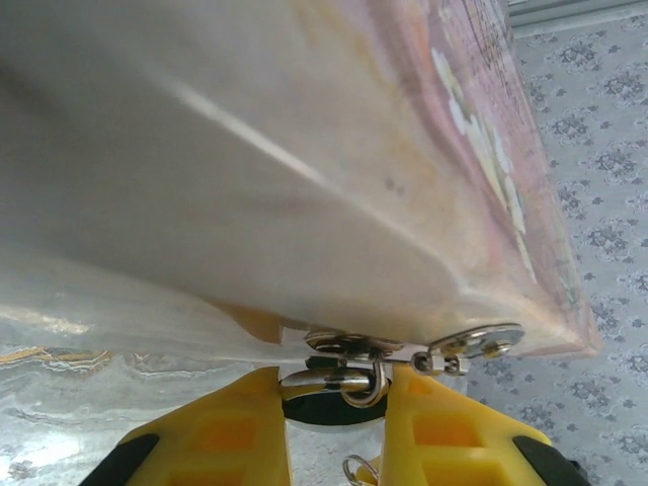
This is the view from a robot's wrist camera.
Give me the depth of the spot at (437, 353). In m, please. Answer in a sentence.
The spot at (437, 353) lies at roughly 0.091 metres from the camera.
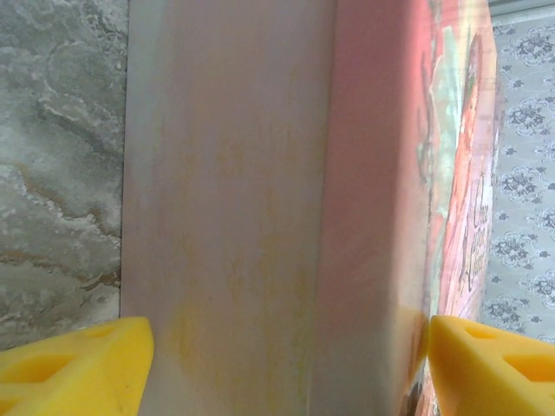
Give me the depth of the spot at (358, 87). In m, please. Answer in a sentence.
The spot at (358, 87) lies at roughly 0.067 metres from the camera.
